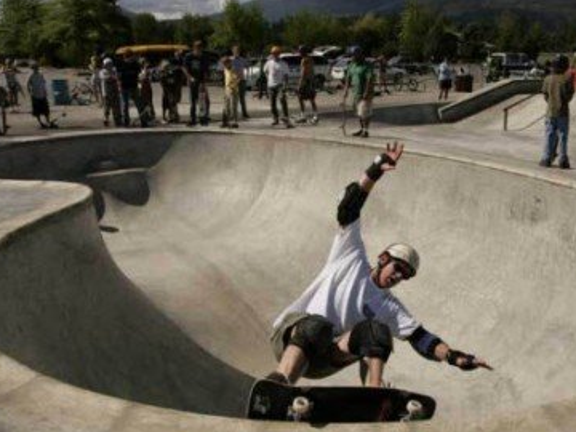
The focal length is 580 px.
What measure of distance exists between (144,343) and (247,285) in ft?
11.5

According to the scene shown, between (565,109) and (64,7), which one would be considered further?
(64,7)

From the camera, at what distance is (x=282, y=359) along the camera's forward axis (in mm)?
4482

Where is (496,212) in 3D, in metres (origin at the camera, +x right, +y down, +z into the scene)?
(3.73, -0.07, 10.09)

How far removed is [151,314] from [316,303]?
4.76m

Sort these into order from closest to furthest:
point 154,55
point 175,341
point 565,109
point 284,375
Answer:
1. point 284,375
2. point 175,341
3. point 565,109
4. point 154,55

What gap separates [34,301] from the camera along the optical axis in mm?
6733

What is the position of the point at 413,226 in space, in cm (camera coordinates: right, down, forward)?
(253, 21, 1152)

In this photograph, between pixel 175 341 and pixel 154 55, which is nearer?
pixel 175 341

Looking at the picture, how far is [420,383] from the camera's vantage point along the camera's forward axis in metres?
7.97

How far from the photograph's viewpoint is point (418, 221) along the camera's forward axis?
1146cm

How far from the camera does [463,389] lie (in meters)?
7.58

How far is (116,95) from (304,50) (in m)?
6.19

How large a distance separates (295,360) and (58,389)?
5.15ft

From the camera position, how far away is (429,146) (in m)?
14.5

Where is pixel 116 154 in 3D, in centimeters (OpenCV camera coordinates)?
(-448, -162, 1600)

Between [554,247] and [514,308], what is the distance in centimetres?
116

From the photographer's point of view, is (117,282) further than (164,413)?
Yes

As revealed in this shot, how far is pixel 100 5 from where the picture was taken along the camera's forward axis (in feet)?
252

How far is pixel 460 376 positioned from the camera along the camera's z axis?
785 cm

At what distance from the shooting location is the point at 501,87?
24148mm

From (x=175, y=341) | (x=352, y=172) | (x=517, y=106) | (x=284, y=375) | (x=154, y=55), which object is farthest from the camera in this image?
(x=154, y=55)

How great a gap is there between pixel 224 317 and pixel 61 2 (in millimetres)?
77739
